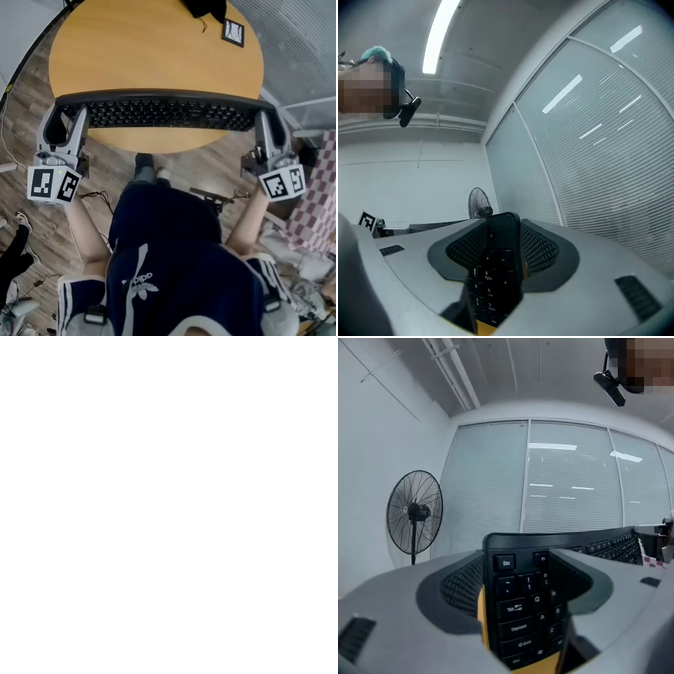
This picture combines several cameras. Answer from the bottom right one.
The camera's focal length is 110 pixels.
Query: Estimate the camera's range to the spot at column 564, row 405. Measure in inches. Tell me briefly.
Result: Estimated at 40.1 inches.
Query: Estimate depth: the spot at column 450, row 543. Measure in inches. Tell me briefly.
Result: The camera is 44.3 inches from the spot at column 450, row 543.
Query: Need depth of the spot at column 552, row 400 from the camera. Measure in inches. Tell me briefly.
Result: The spot at column 552, row 400 sits about 41.4 inches away.
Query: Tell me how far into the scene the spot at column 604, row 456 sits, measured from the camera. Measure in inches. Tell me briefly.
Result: Looks like 35.1 inches.
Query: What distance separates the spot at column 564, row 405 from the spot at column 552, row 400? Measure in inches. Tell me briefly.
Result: I'd say 6.4 inches.
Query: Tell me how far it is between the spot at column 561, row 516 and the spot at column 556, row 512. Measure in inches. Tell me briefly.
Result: It comes to 2.3 inches.
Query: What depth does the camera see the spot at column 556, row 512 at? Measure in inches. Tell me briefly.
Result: That's 37.9 inches.
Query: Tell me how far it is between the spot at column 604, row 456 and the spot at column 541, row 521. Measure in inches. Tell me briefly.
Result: I get 39.2 inches.
